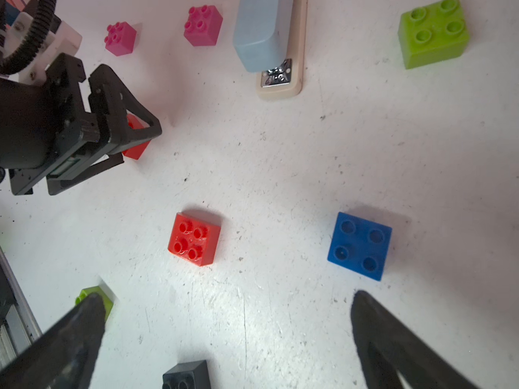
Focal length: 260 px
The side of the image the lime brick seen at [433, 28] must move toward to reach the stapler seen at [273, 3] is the left.
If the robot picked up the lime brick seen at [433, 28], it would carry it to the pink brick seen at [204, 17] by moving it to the left in the frame.
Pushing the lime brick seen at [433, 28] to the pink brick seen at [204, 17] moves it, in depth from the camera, farther
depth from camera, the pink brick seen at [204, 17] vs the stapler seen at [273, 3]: farther
